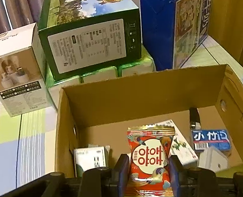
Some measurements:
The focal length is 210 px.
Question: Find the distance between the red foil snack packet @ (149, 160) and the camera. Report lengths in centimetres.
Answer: The distance between the lens and the red foil snack packet @ (149, 160) is 14.9 centimetres.

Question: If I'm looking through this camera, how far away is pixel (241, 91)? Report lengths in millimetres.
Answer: The range from the camera to pixel (241, 91) is 355 millimetres.

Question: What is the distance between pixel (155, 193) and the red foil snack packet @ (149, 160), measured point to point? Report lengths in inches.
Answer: Between pixel (155, 193) and the red foil snack packet @ (149, 160), the distance is 1.0 inches.

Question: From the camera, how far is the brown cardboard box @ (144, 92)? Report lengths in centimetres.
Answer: From the lens, the brown cardboard box @ (144, 92) is about 42.8 centimetres away.

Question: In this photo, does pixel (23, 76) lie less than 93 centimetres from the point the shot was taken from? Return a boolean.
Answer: true

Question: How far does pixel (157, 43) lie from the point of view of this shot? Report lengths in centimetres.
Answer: The distance between the lens and pixel (157, 43) is 52.4 centimetres.

